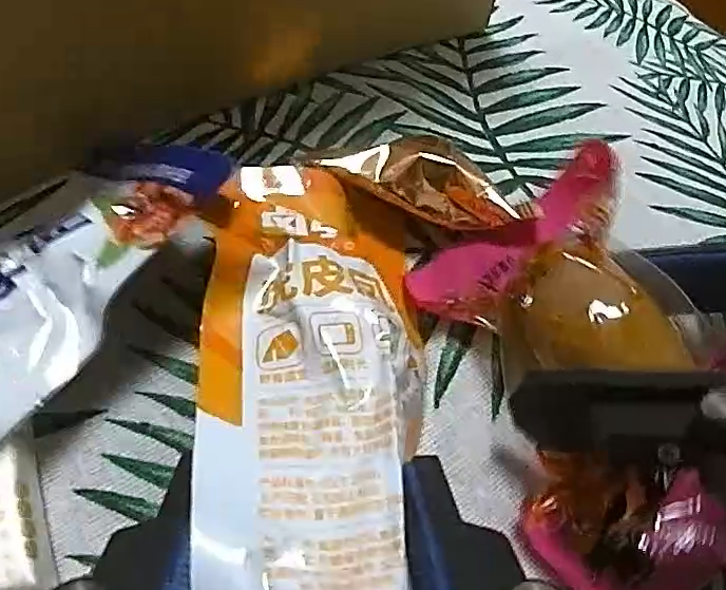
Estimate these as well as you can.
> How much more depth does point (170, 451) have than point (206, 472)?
1.4 inches
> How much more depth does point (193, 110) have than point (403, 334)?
2.1 inches
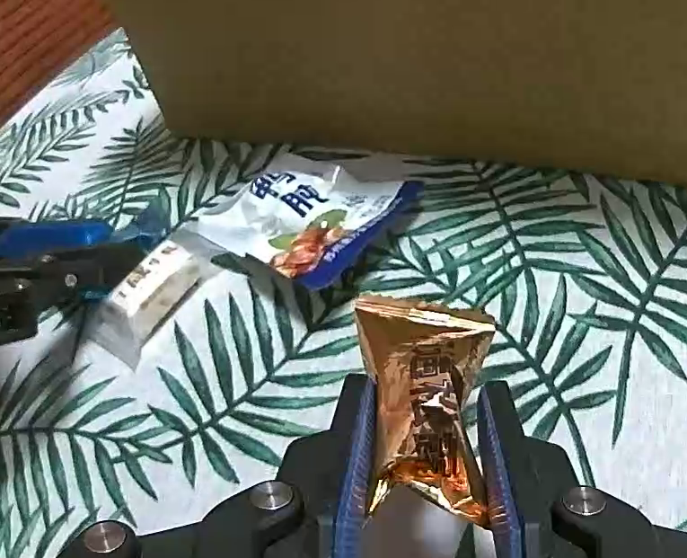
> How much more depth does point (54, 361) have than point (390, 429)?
4.0 inches
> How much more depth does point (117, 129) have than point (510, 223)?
5.3 inches
